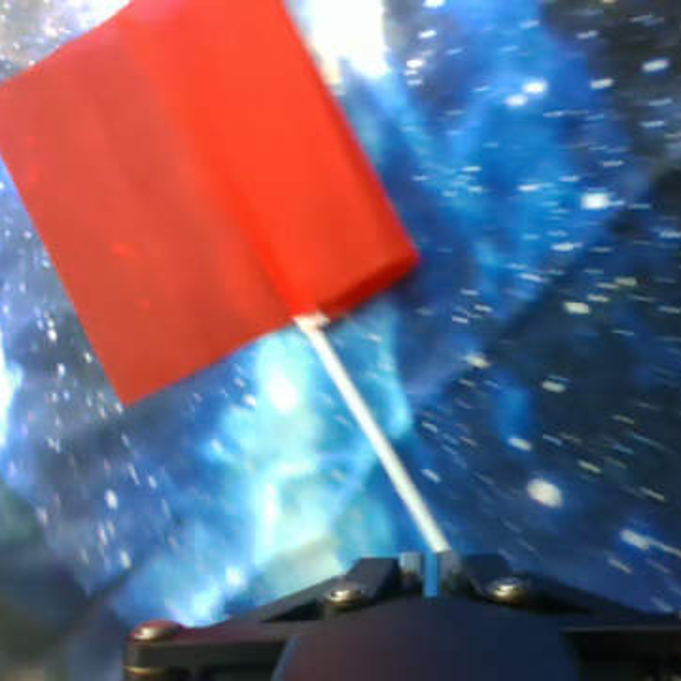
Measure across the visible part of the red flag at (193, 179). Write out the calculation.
Real size ≈ 13.2 cm
Edges: (50, 251), (337, 107)
Size in pixels = √((337 - 50)² + (251 - 107)²) = 321 px
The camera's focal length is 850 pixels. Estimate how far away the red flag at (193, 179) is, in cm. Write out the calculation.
Distance = focal length × real size / size in pixels = 850 × 13.2 / 321 = 35.0 cm
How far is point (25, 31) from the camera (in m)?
0.35
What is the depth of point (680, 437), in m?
0.34
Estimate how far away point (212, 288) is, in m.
0.34
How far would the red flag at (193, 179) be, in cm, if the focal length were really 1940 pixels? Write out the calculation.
Distance = focal length × real size / size in pixels = 1940 × 13.2 / 321 = 79.8 cm
